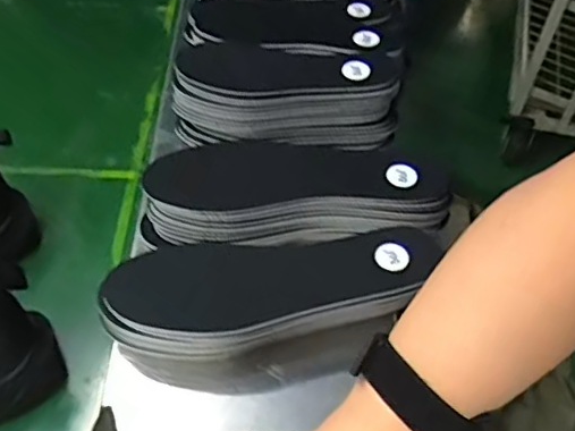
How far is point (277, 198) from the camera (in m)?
0.55
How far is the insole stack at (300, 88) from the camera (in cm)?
65.0
